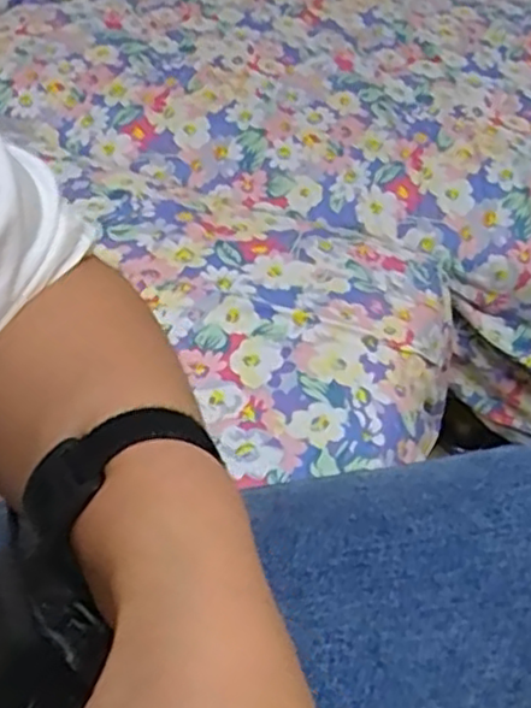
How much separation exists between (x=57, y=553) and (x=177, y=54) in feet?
2.576

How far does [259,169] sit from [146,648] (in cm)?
66.9

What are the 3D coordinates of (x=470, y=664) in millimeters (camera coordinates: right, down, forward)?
(87, 131, 334)

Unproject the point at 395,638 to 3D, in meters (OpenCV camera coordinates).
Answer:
(0.056, 0.122, 0.341)

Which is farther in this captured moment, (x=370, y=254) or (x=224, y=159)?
(x=224, y=159)

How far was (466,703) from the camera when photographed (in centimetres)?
33.5

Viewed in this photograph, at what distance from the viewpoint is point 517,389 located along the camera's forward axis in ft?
2.799

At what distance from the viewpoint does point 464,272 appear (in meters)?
0.756

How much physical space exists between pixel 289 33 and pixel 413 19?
0.178 meters

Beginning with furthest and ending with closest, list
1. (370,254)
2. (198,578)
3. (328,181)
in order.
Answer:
1. (328,181)
2. (370,254)
3. (198,578)

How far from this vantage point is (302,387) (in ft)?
1.940

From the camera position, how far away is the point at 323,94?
0.871 meters

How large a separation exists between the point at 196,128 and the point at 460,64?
1.122 ft

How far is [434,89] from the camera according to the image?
86.9 centimetres

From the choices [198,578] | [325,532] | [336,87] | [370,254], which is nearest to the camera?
[198,578]

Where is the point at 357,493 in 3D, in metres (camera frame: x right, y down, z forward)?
(0.046, 0.068, 0.390)

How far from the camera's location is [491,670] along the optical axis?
334mm

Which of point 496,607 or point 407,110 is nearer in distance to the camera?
point 496,607

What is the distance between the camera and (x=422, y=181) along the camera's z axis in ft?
2.567

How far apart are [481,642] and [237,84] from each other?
717mm

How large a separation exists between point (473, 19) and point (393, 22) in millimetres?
117

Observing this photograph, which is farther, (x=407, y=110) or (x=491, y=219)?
(x=407, y=110)

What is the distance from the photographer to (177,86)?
89.5cm
